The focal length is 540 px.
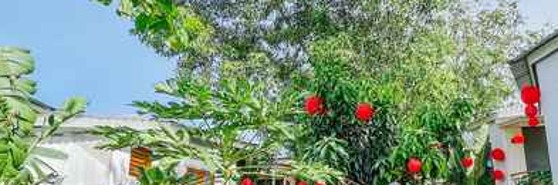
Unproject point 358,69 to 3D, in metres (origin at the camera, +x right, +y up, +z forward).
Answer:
(2.24, 0.65, 15.00)

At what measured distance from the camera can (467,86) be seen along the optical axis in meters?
18.5

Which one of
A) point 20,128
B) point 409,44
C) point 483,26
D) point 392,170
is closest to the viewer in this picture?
point 20,128

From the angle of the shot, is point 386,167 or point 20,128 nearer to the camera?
point 20,128

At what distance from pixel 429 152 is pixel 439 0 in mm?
6193

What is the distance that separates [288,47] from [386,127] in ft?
22.3

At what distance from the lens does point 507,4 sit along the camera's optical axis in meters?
20.4

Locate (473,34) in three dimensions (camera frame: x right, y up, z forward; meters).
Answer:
(7.46, 2.20, 19.85)

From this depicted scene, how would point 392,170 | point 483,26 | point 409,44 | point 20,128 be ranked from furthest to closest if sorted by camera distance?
point 483,26, point 409,44, point 392,170, point 20,128

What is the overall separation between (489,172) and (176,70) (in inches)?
374

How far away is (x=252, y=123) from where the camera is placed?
8401 mm

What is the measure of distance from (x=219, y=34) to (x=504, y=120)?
8.92 meters

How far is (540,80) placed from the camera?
10.0 m

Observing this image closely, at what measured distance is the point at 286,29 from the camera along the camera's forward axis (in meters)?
16.5

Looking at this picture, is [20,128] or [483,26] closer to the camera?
[20,128]

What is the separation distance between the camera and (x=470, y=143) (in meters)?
13.2

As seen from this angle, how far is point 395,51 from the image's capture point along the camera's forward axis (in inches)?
597

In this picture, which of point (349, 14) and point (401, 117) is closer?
point (401, 117)

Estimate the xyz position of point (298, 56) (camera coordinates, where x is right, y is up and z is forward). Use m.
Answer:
(0.66, 1.12, 16.81)

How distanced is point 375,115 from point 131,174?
4.95 meters

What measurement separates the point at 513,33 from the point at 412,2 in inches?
313

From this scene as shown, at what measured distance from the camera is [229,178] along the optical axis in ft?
25.0

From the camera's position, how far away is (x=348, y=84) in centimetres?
1052
